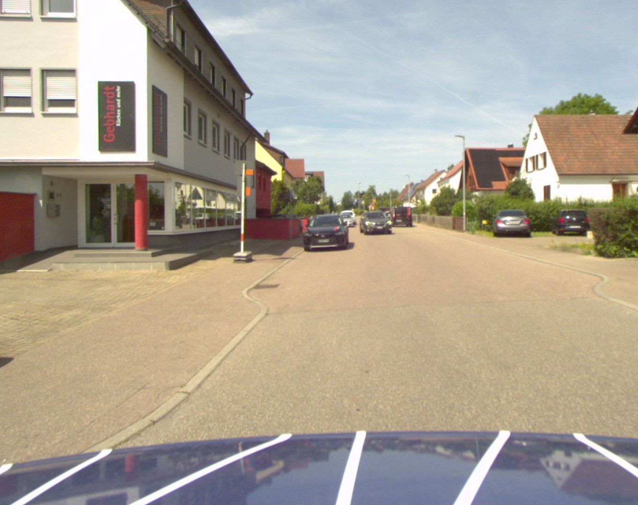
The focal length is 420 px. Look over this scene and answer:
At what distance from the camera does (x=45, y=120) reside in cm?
1300

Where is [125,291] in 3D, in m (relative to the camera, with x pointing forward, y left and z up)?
(10.09, 4.22, -0.82)

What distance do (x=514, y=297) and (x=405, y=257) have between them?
7.25 meters

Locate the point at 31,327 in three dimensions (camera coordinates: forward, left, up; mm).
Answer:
(7334, 4466, -1136)

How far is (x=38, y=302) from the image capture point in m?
8.98

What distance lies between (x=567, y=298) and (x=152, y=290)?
28.4ft

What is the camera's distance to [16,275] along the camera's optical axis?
12.0 m

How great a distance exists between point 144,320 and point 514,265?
982 centimetres

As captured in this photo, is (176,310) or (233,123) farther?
(233,123)

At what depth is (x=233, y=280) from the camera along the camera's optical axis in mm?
11316

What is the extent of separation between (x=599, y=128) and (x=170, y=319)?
120 ft

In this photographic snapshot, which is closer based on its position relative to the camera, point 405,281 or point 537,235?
point 405,281

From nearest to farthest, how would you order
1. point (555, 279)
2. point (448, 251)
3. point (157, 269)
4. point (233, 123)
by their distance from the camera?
point (555, 279), point (157, 269), point (448, 251), point (233, 123)

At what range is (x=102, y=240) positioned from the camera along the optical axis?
51.0 feet

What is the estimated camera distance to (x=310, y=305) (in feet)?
26.6

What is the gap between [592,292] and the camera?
25.3 feet

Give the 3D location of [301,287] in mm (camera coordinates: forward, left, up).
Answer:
(10037, 334, -784)

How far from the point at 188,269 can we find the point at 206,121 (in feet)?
27.1

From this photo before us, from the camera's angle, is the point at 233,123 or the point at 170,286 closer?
the point at 170,286

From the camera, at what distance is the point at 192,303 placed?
28.5 ft

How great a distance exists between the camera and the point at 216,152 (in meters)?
19.7

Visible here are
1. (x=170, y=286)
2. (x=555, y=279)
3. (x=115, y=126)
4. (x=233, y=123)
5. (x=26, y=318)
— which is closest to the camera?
(x=26, y=318)

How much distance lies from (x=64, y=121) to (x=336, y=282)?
9.35 metres
